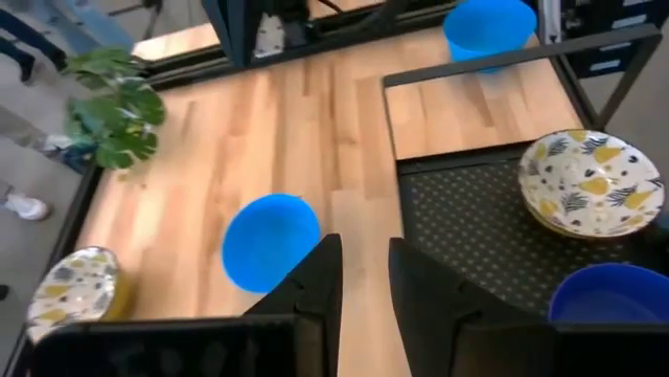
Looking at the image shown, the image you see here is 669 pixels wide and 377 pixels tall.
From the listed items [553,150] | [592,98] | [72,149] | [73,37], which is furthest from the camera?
[73,37]

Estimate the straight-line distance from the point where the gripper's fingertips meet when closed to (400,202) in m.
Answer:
0.32

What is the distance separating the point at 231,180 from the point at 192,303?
177 millimetres

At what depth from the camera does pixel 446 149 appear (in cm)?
43.9

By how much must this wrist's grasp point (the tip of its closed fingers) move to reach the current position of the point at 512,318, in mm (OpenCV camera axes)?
(21, 3, -50)

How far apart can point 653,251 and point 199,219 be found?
0.52m

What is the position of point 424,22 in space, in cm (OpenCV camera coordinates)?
(14.3, -27.7, 55.2)

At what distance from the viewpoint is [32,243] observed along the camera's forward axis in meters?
1.73

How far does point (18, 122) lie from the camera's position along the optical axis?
1.95 metres

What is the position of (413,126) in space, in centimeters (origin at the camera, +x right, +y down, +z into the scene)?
(10.5, -9.1, 46.9)

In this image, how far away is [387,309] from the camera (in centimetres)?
36.4

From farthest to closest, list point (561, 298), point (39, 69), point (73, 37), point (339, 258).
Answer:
point (39, 69)
point (73, 37)
point (561, 298)
point (339, 258)

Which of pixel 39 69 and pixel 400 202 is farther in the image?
pixel 39 69

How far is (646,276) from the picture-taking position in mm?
287

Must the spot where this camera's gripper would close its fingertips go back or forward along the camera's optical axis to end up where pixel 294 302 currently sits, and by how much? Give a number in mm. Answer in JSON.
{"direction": "back", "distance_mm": 45}

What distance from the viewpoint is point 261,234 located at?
433 mm

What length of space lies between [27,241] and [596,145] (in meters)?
2.36

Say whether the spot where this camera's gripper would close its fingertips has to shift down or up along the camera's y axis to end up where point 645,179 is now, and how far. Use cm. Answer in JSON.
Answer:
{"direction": "up", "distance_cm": 3.0}

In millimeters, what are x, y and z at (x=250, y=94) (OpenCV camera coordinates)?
(-150, -167, 582)

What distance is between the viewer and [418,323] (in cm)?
7.7

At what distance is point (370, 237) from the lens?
40.7cm

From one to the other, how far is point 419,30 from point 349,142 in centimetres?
24.3

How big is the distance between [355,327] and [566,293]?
0.671ft

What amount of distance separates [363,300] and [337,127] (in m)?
0.25

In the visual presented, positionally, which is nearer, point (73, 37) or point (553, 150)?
point (553, 150)

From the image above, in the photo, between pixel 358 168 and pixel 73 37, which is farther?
pixel 73 37

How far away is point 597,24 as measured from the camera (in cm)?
55.3
